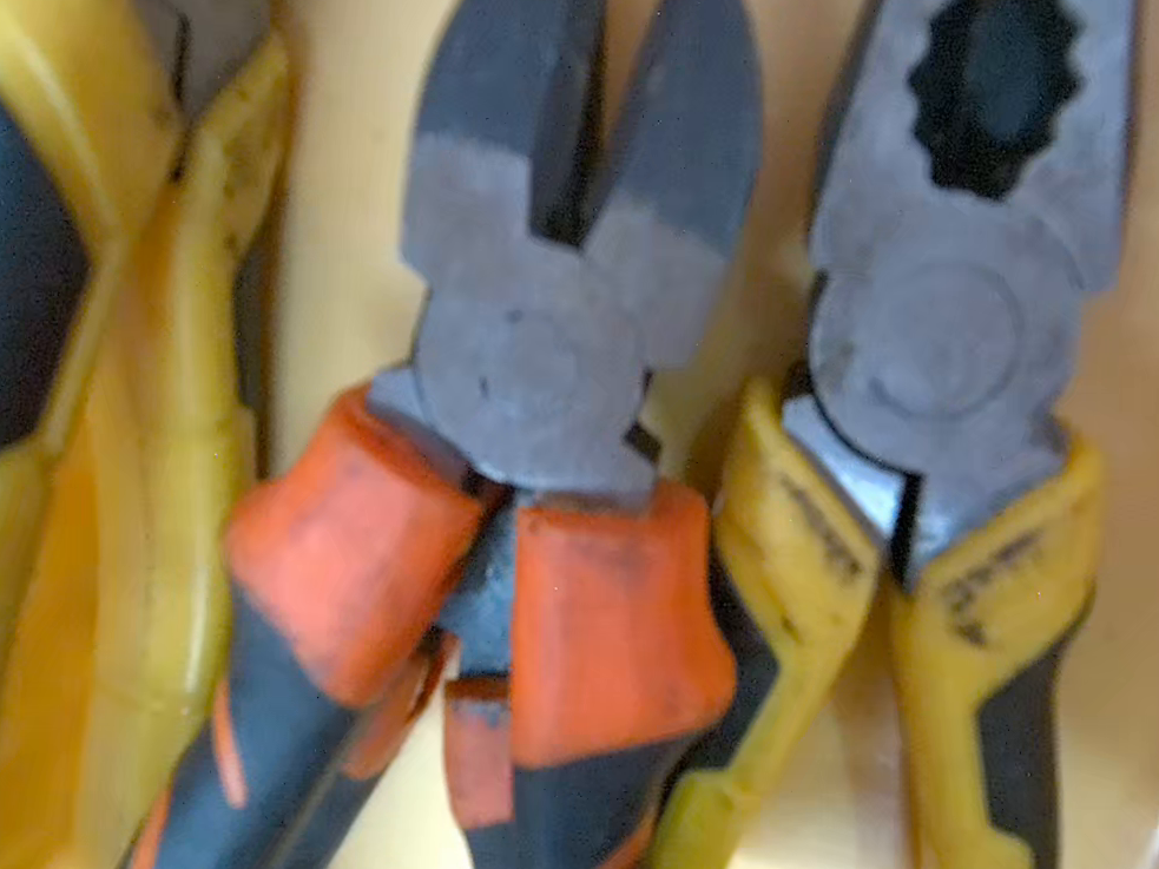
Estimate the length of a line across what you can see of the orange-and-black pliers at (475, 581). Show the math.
Actual size ≈ 4.3 cm
Edge pixels: (228, 534), (714, 627)
Size in pixels = √((714 − 228)² + (627 − 534)²) = 495 px
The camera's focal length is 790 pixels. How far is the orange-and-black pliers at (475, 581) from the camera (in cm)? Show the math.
Distance = focal length × actual size ÷ size in pixels = 790 × 4.3 ÷ 495 = 6.9 cm
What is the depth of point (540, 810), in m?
0.072
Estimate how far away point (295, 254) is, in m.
0.091
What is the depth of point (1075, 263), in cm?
6.0
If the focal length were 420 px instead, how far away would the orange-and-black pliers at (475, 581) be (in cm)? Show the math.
Distance = focal length × actual size ÷ size in pixels = 420 × 4.3 ÷ 495 = 3.6 cm
